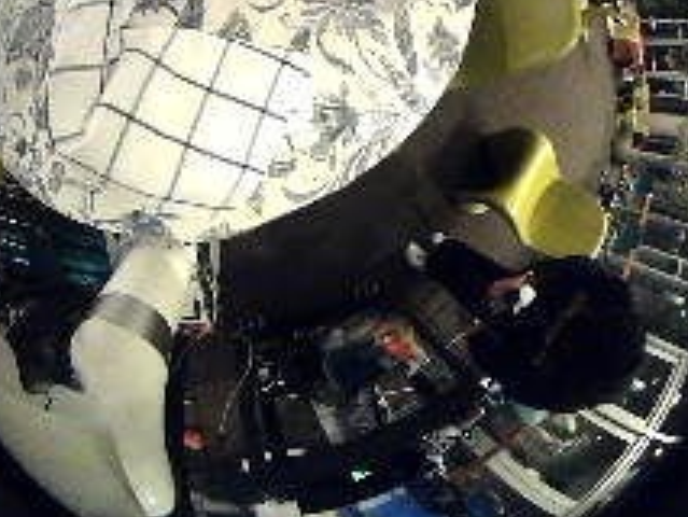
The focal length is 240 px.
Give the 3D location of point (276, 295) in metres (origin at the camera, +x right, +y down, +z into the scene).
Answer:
(-0.364, 0.215, 1.363)

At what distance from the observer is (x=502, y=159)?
1.145 m

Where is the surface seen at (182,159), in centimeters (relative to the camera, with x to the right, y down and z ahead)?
(-14.0, -7.2, 17.2)

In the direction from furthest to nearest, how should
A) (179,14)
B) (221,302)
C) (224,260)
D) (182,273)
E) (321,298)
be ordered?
(321,298) → (221,302) → (224,260) → (182,273) → (179,14)

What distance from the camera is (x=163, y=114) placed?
14.7 cm

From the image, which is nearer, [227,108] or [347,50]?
[227,108]

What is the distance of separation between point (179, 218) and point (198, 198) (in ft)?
0.200

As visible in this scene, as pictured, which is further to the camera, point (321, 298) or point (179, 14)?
point (321, 298)

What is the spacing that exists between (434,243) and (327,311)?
798mm

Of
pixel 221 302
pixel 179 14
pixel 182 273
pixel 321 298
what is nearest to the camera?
pixel 179 14

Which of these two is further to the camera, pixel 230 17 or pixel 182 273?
pixel 182 273

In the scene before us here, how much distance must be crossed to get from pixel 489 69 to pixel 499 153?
2.743 feet

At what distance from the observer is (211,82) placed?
0.526ft

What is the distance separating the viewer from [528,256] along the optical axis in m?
2.193

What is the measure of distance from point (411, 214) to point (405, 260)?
12.06 inches

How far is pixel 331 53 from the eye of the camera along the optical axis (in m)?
0.206

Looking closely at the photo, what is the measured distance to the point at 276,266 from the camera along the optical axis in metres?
1.268

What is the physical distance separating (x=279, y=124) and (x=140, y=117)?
126 mm

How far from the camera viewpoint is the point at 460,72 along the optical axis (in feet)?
1.780

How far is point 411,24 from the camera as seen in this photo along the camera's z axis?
212 millimetres

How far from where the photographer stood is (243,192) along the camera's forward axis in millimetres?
224

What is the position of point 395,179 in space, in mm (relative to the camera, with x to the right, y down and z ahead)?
(287, -418, 1266)

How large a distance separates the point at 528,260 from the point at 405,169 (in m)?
1.915
